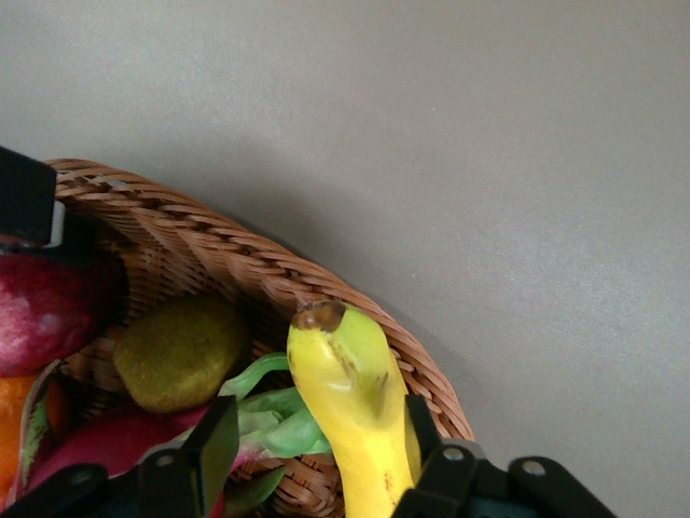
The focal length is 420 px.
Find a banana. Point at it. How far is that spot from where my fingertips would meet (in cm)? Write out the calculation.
Where the fingertips would meet: pixel (320, 412), depth ≈ 16.4 cm
Banana: pixel (343, 367), depth ≈ 14.1 cm
Ahead = object depth − fingertip depth = 14.1 − 16.4 = -2.3 cm
Right of the fingertips ≈ 0.9 cm
Down from the fingertips ≈ -2.4 cm
Distance = √(ahead² + right² + down²) = √((-2.3)² + 0.9² + (-2.4)²) = 3.4 cm
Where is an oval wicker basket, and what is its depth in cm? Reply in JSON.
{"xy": [178, 248], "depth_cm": 23.8}
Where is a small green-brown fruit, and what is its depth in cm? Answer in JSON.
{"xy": [174, 358], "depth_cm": 20.3}
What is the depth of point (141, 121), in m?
0.264
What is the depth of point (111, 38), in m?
0.264
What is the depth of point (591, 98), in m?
0.231
